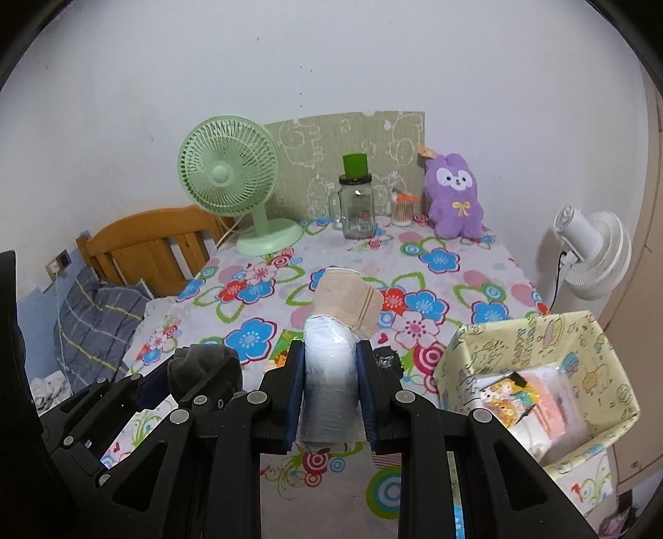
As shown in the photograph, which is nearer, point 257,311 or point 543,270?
point 257,311

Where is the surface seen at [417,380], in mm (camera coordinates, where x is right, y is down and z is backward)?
(104, 114, -276)

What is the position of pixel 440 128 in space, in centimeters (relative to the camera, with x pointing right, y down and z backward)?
(27.7, -39.0, -51.0)

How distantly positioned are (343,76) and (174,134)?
1.668 feet

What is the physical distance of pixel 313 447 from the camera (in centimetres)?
9.6

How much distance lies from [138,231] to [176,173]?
0.954 ft

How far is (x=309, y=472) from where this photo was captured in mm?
205

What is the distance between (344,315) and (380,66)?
0.631 m

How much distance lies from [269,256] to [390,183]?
36.2 cm

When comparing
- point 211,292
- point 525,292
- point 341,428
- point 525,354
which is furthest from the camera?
point 211,292

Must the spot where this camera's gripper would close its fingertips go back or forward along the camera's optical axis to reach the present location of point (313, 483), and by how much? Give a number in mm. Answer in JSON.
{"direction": "forward", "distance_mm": 65}

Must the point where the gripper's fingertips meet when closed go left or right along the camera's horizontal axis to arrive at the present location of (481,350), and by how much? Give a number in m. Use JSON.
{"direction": "right", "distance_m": 0.149}

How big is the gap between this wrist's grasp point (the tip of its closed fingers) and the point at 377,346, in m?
0.213

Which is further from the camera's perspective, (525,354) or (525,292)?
(525,292)

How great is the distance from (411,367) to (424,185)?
0.446 metres

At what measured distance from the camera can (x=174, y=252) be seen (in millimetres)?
813

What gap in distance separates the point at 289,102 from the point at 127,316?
0.882m

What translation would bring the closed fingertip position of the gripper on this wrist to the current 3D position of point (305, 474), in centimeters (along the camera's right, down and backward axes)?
(-2.5, 15.3, -7.4)

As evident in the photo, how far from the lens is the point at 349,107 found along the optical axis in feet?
1.679

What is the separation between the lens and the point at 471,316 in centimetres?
34.1

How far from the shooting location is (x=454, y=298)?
376 millimetres

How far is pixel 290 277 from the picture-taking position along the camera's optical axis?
0.483 metres

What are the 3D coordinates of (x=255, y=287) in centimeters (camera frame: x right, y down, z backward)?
(-14.2, 0.5, -47.2)

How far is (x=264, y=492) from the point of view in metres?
0.187

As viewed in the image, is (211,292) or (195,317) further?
(211,292)

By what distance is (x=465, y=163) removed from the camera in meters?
0.521

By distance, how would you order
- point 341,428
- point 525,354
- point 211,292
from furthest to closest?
point 211,292
point 525,354
point 341,428
